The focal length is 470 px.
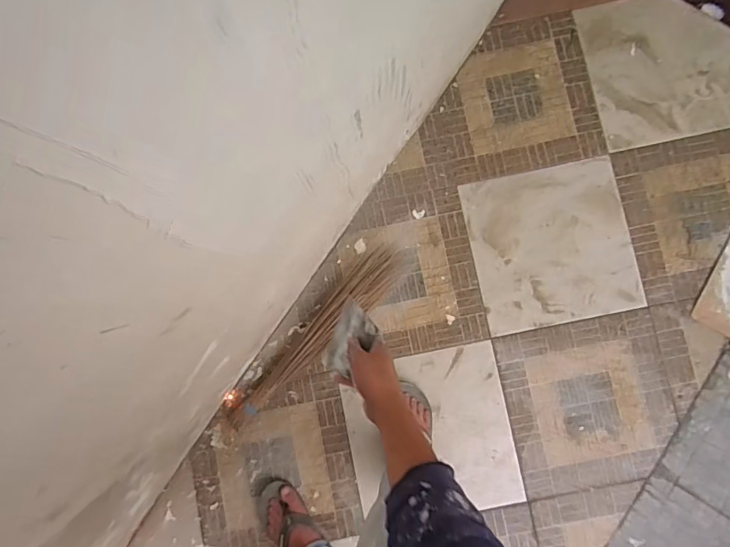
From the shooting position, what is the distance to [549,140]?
3.937 ft

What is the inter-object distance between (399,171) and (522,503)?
2.820 feet

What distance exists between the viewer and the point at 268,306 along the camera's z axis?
973mm

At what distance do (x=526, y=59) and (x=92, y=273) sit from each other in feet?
3.910

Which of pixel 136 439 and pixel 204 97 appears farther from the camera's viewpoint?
pixel 136 439

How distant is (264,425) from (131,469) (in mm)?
385

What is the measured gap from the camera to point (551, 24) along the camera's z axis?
1.215m

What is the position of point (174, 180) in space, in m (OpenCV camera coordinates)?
(-0.155, -0.076, 0.384)

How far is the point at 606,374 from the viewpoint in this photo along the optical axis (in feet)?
3.774

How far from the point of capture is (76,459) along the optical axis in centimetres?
57.5

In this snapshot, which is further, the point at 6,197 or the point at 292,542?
the point at 292,542

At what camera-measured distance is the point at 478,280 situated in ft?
3.887

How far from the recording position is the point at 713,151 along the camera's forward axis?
117.3cm

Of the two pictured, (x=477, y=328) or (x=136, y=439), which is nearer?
(x=136, y=439)

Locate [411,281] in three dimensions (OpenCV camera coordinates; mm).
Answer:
(116, 21, 1180)

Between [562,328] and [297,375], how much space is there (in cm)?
66.1

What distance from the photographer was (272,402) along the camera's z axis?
1.152 m

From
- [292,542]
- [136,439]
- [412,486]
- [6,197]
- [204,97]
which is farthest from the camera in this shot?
[292,542]

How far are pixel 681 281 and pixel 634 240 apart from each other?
5.91 inches

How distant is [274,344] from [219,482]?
35.6 cm

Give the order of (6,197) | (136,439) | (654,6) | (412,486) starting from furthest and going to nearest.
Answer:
(654,6) > (136,439) > (412,486) > (6,197)

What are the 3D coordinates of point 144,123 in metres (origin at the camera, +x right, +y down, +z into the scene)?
(-0.146, -0.099, 0.313)

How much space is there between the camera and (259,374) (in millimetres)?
1166
